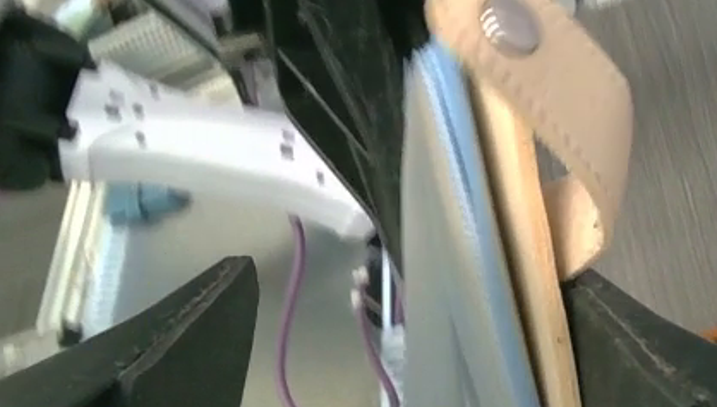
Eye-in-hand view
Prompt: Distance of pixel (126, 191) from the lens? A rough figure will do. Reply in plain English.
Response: In camera coordinates, pixel (126, 191) has a depth of 0.87 m.

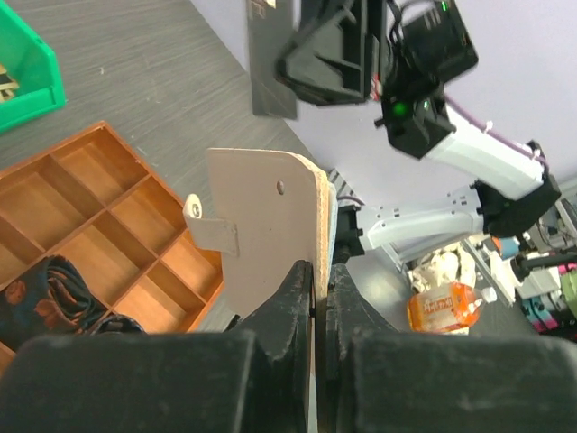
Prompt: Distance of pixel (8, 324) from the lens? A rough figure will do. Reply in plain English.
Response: In camera coordinates, pixel (8, 324) has a depth of 0.36 m.

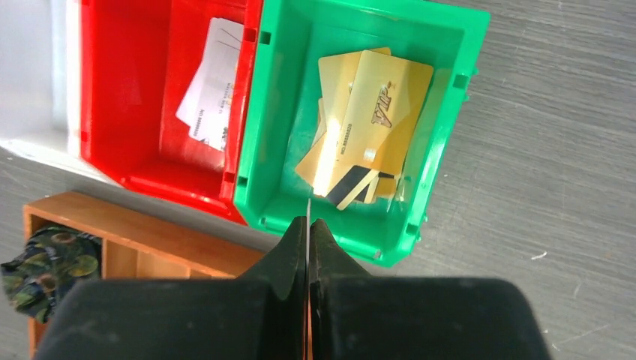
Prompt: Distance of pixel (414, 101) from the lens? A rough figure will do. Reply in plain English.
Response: In camera coordinates, pixel (414, 101) has a depth of 0.24 m.

